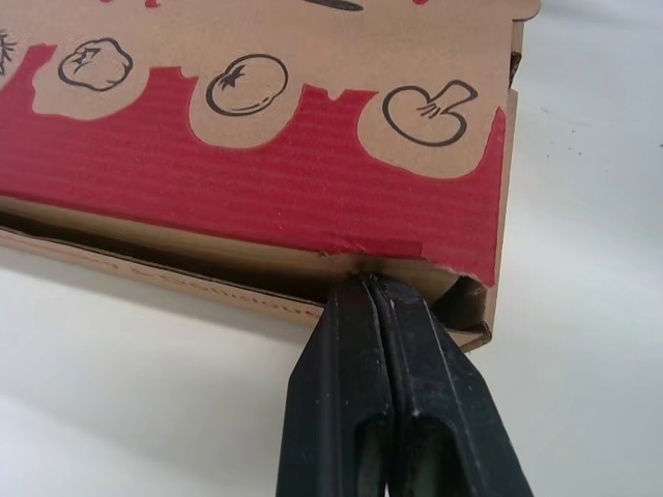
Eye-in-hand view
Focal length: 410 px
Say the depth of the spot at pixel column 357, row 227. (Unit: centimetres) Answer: It's about 9.1 centimetres away.
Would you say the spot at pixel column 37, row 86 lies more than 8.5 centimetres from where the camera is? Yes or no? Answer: yes
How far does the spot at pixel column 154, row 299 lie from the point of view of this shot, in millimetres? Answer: Estimated at 138 millimetres.
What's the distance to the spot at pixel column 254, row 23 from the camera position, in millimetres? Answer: 120 millimetres from the camera.
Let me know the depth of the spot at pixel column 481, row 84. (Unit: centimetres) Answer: I'd say 10.4 centimetres.
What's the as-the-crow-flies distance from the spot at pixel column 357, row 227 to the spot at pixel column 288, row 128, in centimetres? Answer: ~3.4 centimetres
